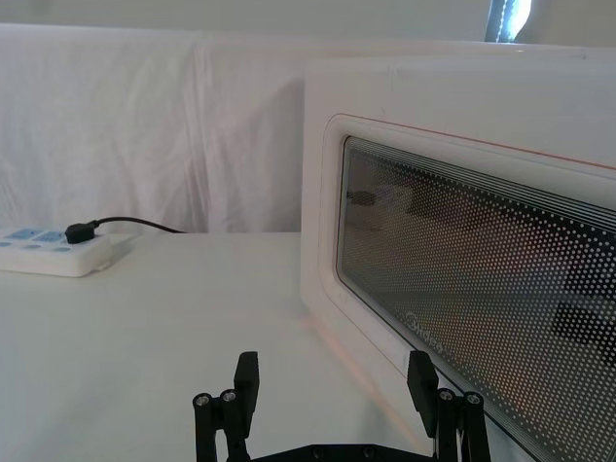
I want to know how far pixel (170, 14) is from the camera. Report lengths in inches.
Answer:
about 29.6 in
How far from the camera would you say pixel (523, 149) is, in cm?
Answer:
about 16.5 cm
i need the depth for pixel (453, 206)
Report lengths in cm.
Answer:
about 21.1 cm
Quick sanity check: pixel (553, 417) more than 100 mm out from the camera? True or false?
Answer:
true
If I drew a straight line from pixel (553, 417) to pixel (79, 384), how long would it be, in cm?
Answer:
about 32.8 cm
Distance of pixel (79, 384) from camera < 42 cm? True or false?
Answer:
true
